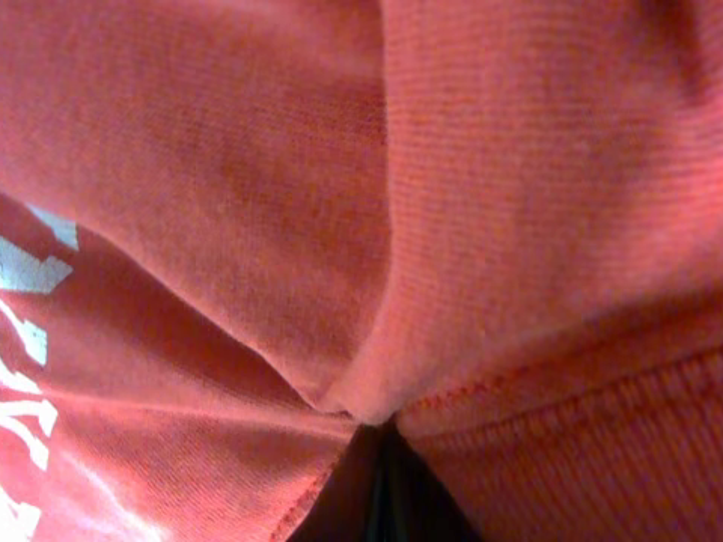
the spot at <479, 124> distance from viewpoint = 7.1 cm
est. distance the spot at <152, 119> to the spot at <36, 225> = 6.6 cm
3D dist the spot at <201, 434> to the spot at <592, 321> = 9.9 cm
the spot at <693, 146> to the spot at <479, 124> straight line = 2.8 cm
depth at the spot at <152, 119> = 10.3 cm
